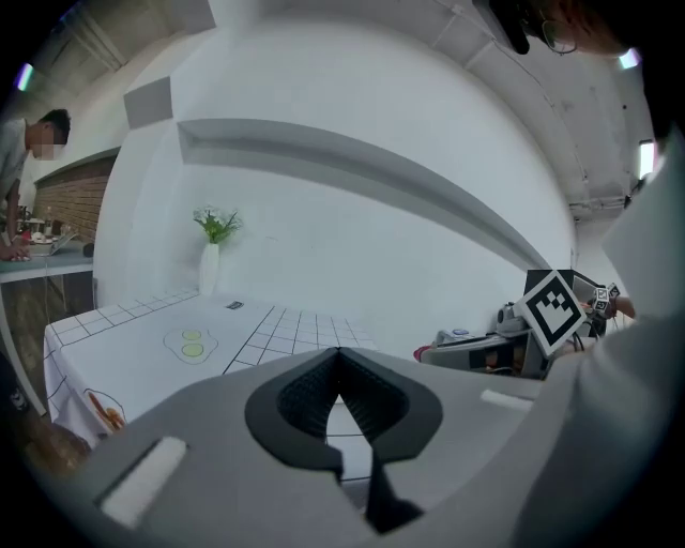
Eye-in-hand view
- Say which is more distant from the camera: the spot at pixel (x=328, y=241) or the spot at pixel (x=416, y=289).
- the spot at pixel (x=416, y=289)
- How far from the camera would you say the plant is?
- ~52.3 centimetres
